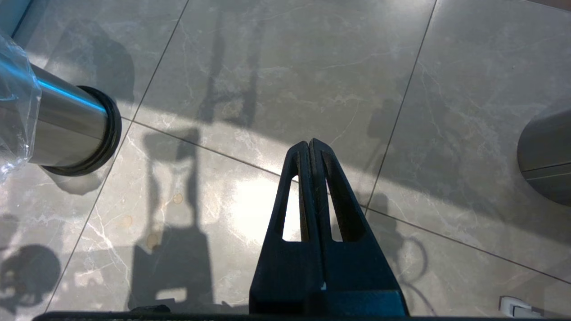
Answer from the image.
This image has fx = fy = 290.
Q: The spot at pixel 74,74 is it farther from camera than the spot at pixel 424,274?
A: yes
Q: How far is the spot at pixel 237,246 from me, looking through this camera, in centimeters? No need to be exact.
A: Close to 63 cm.
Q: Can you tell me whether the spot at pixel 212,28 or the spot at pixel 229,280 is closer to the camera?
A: The nearer one is the spot at pixel 229,280.
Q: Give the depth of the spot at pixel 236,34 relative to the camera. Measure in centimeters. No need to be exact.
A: 71 cm or so.
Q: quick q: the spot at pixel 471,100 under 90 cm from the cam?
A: yes
